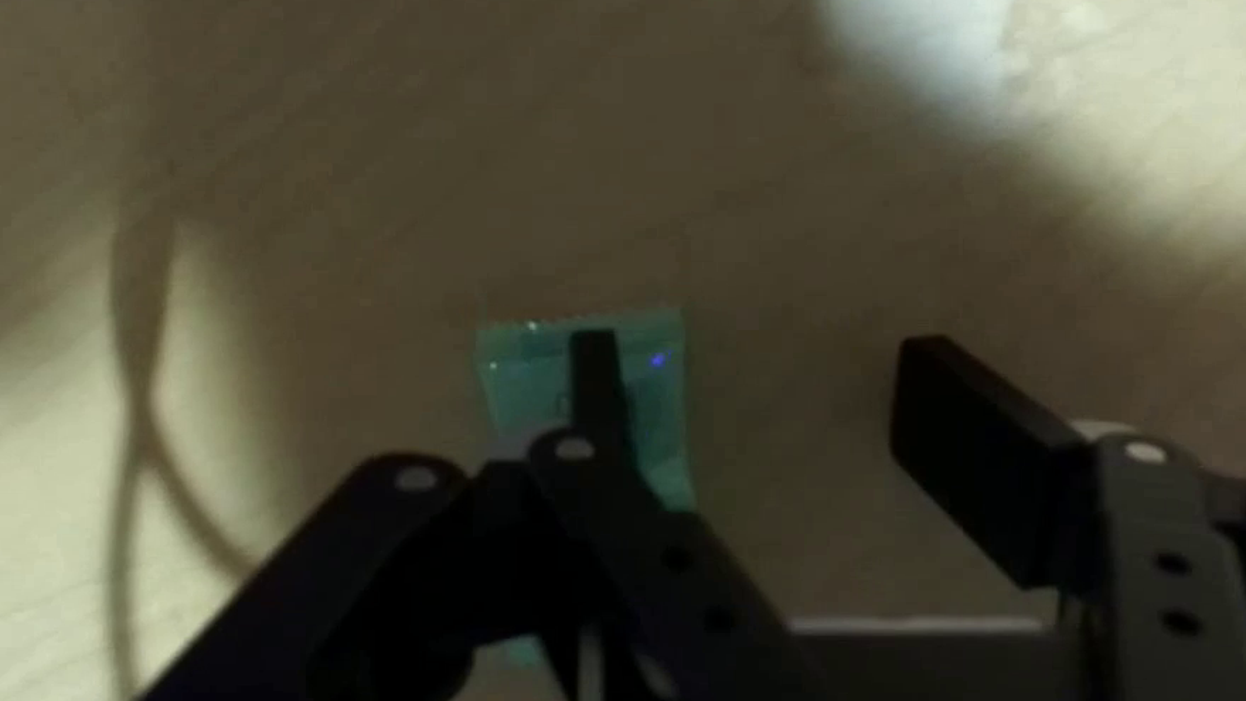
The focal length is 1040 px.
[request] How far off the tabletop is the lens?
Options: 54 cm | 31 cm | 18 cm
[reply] 18 cm
